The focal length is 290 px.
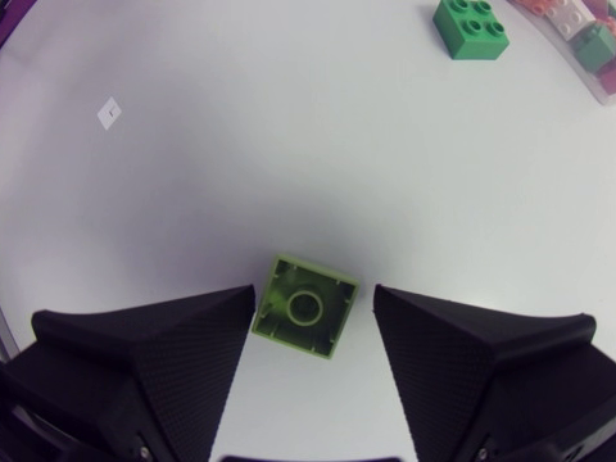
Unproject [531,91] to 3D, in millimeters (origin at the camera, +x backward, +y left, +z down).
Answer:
(-119, -131, -80)

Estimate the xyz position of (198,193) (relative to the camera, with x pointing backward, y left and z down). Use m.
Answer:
(-0.130, 0.052, -0.017)

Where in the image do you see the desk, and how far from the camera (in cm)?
[304,154], 12.7 cm

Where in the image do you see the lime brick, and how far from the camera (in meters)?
(304, 308), 0.107 meters

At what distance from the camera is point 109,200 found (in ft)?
0.440

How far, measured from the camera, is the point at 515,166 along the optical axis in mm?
119

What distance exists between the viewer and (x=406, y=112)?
12.4 centimetres

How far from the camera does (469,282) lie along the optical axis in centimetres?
12.0

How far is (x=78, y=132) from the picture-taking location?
0.454 ft

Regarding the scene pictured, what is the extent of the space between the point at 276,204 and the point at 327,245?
0.094ft

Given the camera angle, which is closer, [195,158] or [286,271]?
[286,271]

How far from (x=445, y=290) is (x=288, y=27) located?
0.512ft

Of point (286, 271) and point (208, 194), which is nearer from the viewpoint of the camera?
point (286, 271)

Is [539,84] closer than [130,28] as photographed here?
Yes

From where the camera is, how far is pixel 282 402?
0.124 metres

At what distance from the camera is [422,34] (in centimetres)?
12.4

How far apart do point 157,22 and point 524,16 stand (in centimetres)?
25.1

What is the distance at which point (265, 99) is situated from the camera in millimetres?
129
